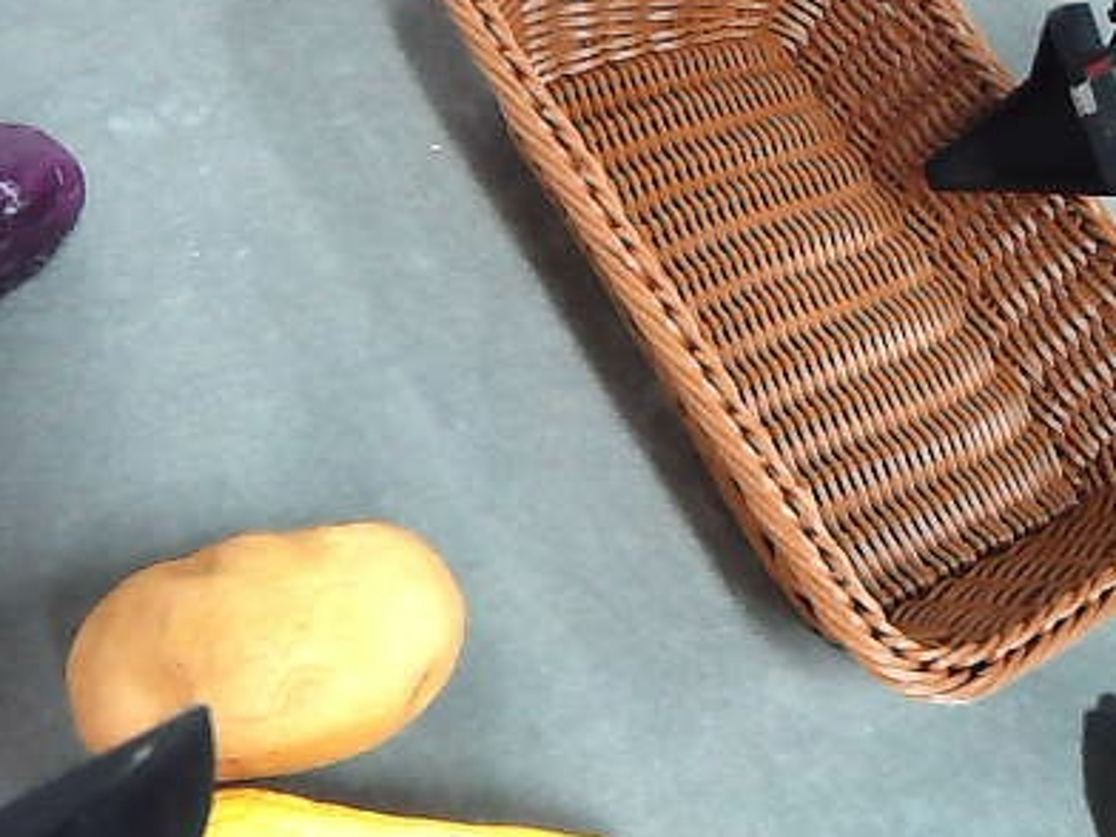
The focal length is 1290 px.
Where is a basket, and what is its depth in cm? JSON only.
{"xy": [963, 422], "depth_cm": 46.8}
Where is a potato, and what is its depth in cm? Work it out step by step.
Location: (320, 636)
Endpoints: (70, 673), (461, 635)
Size in pixels = √((461 − 70)² + (673 − 635)²) = 393 px
Physical size ≈ 9.0 cm
Distance from the camera = focal length × physical size / size in pixels = 1290 × 9.0 / 393 = 29.5 cm
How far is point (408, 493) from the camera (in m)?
0.391
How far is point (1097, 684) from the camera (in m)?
0.450
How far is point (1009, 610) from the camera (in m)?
0.385
